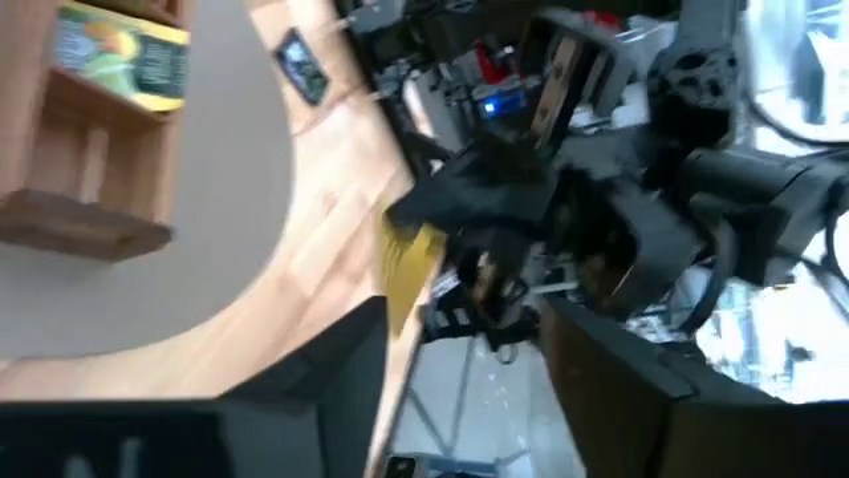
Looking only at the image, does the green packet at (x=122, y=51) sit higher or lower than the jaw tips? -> Higher.
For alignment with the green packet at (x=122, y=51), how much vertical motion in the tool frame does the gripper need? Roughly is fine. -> 8 centimeters up.
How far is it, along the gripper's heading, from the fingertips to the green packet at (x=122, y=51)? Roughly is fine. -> 19 centimeters.
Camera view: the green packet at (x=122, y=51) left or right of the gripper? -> Left.
